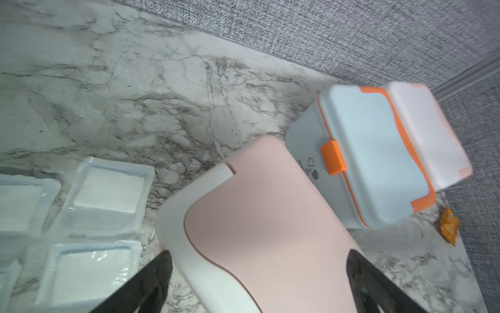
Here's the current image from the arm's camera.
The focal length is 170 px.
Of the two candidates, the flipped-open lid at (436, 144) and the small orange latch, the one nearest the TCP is the small orange latch.
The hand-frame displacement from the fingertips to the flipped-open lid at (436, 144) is 341 mm right, 35 mm down and 242 mm forward.
